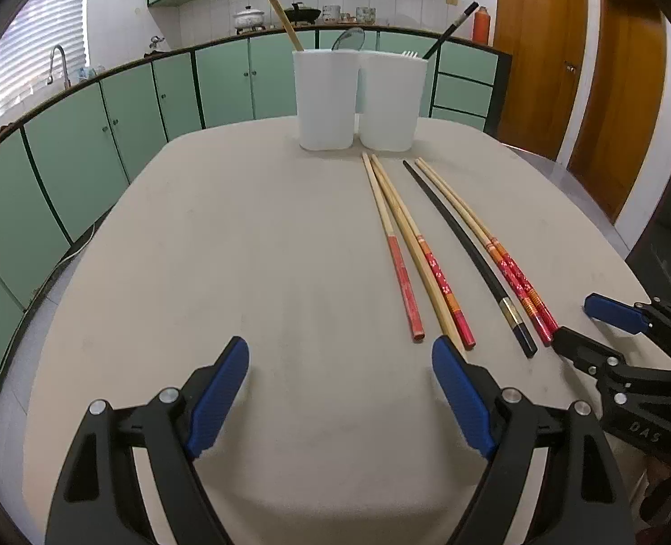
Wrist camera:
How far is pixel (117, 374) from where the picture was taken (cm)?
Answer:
approximately 11 centimeters
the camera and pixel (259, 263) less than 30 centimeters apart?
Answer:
yes
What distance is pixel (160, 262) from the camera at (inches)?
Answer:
approximately 7 inches
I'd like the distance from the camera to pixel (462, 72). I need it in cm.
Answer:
approximately 118 centimeters
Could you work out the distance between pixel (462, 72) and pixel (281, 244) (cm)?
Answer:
approximately 171 centimeters
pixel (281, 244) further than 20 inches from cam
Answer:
no
